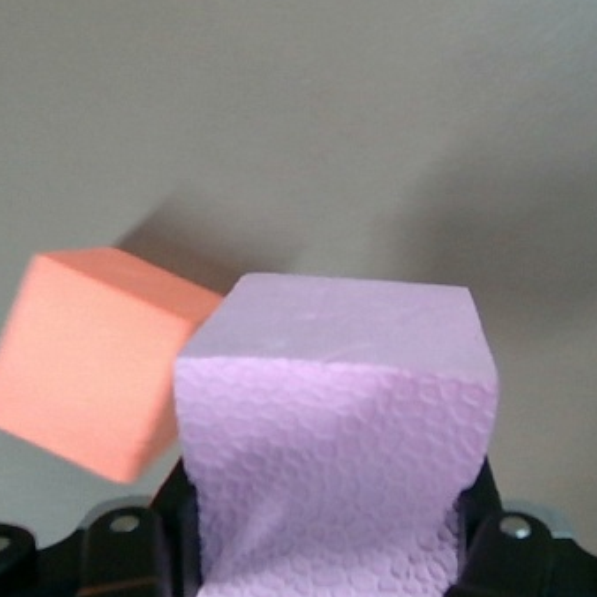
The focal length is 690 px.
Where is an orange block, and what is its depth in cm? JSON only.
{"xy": [101, 322], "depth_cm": 23.3}
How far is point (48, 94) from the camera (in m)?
0.29
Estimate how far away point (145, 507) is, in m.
0.12
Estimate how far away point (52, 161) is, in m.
0.29
